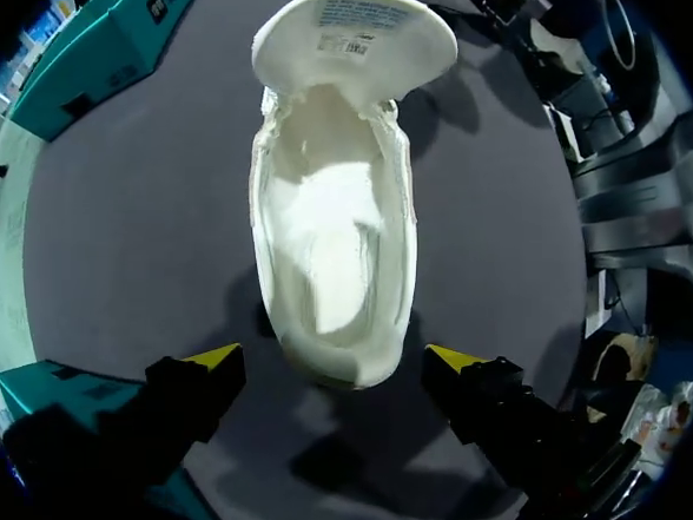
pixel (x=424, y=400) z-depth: 214 millimeters
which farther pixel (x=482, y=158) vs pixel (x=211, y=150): pixel (x=482, y=158)
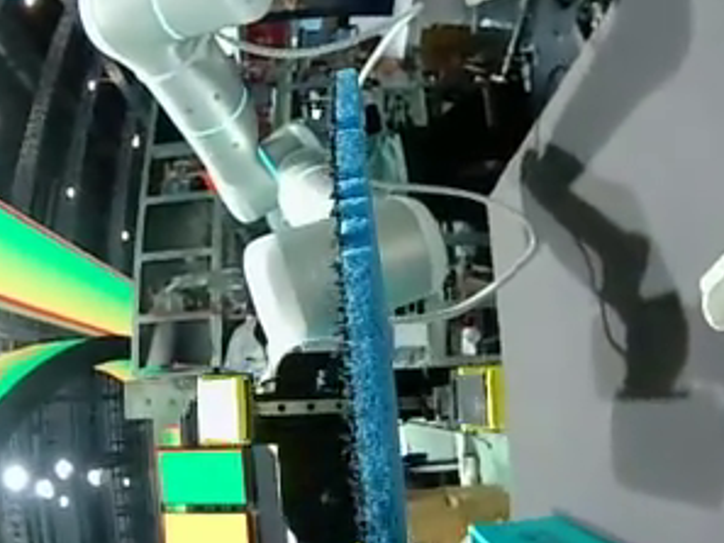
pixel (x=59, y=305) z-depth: 4571 millimeters
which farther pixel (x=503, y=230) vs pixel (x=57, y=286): pixel (x=57, y=286)
